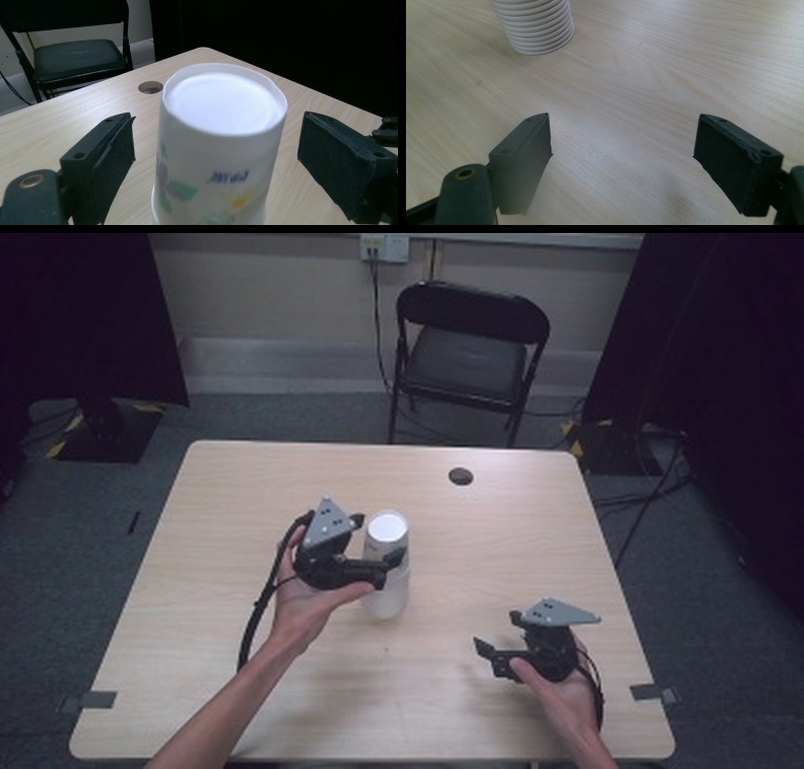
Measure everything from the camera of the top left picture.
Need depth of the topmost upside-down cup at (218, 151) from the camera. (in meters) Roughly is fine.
0.08 m.
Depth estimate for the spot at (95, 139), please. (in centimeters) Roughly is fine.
7 cm.
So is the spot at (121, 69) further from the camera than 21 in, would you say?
Yes.
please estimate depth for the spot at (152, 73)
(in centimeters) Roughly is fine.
49 cm.
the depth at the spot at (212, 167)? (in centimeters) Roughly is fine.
9 cm.
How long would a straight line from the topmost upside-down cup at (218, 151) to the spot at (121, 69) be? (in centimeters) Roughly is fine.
104 cm.
